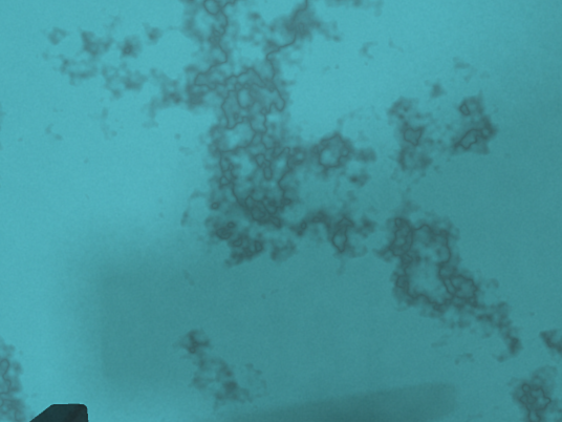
the spot at pixel 186,254 or the spot at pixel 8,191 nearest fingertips: spot at pixel 186,254
jaw alignment to the spot at pixel 506,246 (cm; positive means right and down): [3.1, -2.6]
fingertips to the spot at pixel 506,246 along approach axis (cm): 1.9
